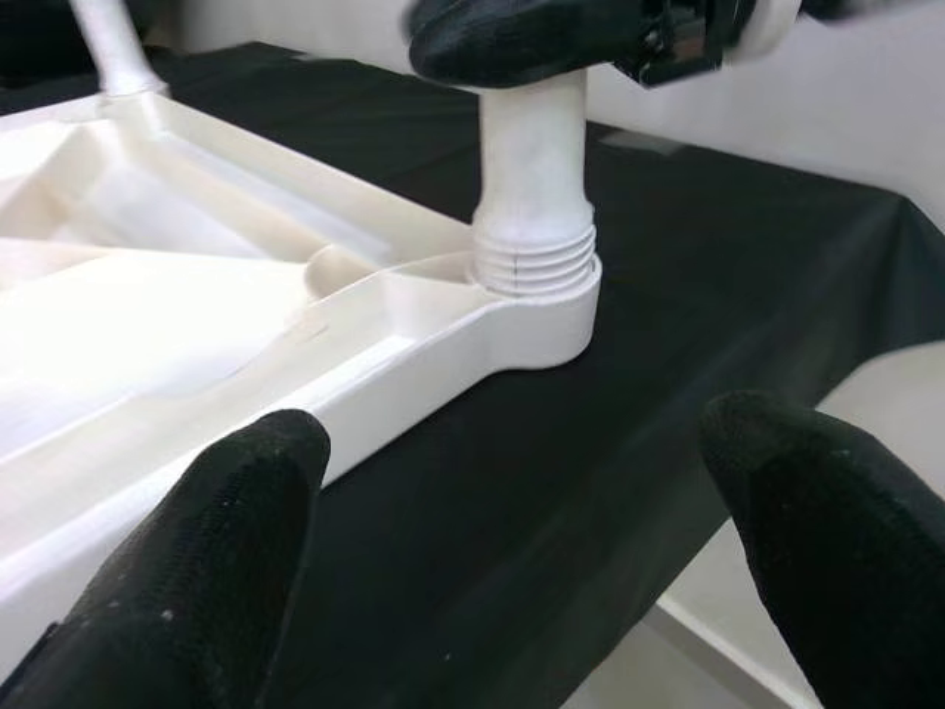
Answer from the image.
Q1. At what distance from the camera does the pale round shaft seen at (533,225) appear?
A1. 21.3 cm

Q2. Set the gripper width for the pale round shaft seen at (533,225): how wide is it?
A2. 3.6 cm

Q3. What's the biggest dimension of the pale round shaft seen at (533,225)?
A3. 7.4 cm

